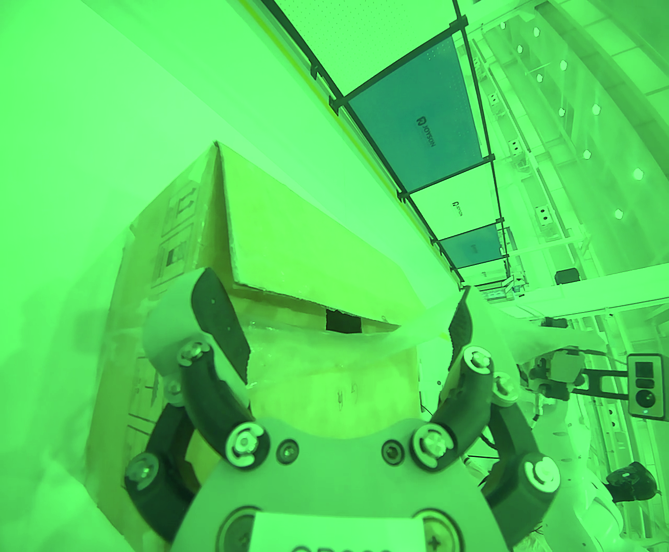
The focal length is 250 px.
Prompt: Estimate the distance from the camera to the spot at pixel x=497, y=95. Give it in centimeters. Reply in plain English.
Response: I'd estimate 442.6 cm.

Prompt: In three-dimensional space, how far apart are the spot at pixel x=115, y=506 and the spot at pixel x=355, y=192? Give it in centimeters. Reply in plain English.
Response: It comes to 224.0 cm.

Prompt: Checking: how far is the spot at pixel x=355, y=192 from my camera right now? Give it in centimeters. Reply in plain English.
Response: The camera is 217.3 cm from the spot at pixel x=355, y=192.

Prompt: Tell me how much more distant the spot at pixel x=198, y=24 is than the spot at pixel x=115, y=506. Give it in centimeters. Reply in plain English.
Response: 98.9 cm more distance.

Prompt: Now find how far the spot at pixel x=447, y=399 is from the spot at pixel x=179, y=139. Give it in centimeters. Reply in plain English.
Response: 39.5 cm or so.

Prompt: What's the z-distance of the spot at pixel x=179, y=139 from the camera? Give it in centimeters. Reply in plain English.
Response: 30.7 cm, roughly.

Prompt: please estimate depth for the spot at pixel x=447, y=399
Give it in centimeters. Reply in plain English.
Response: It's about 7.6 cm away.

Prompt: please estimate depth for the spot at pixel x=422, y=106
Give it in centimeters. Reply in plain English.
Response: Roughly 219.5 cm from the viewpoint.

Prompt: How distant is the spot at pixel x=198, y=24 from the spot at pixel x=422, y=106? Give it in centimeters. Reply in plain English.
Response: Best guess: 182.0 cm.

